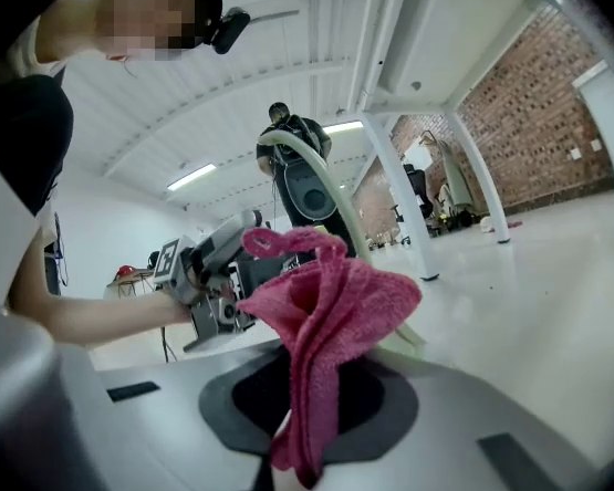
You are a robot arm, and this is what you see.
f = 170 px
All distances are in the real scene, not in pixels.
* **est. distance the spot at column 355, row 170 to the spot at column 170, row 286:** 21.6ft
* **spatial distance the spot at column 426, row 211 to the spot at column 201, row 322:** 9.0ft
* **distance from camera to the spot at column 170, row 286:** 0.5ft
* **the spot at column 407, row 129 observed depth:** 8.9ft
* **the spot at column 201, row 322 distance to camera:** 0.5ft
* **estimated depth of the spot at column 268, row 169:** 4.6ft
